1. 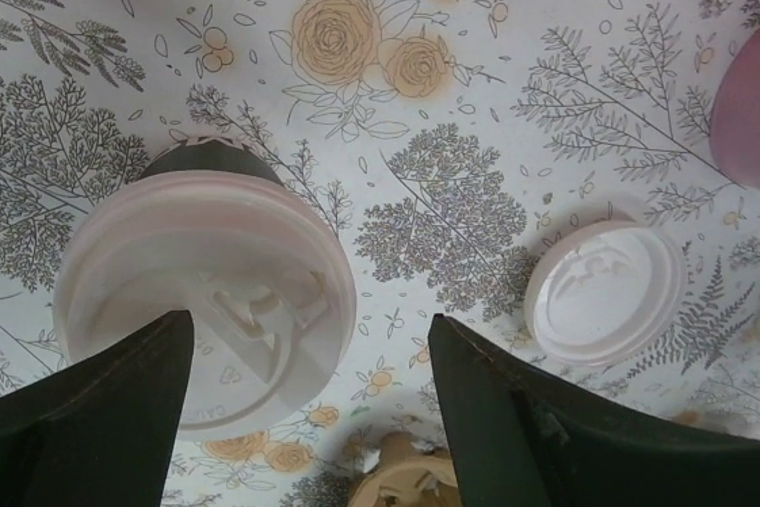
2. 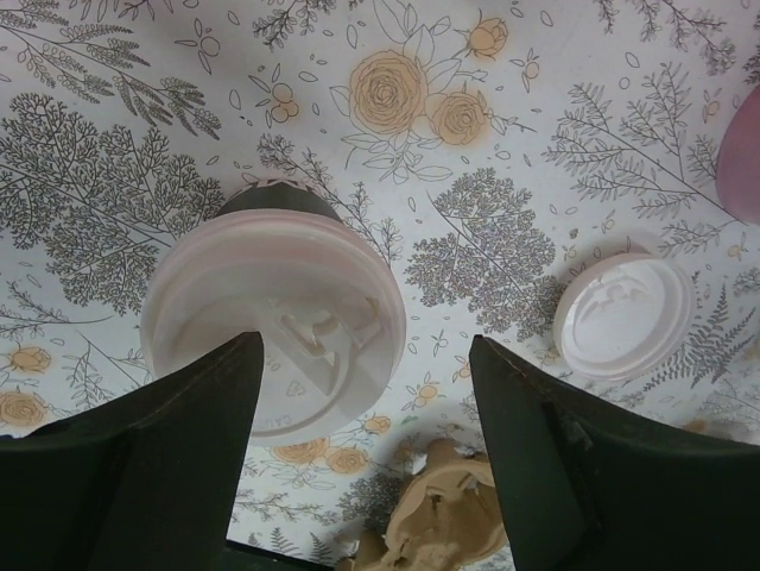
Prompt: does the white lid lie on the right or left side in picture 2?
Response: right

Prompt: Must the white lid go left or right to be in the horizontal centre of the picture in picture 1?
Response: left

